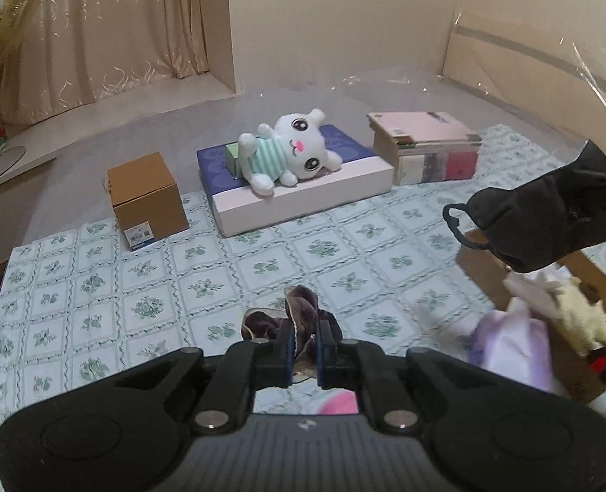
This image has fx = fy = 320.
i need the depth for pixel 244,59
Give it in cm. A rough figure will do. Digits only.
116

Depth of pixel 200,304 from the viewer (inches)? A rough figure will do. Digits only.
18

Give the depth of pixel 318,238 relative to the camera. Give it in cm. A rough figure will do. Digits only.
55

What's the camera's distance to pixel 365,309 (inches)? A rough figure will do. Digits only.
18

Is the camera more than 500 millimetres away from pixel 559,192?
No

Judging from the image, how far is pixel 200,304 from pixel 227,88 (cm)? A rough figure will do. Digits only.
121

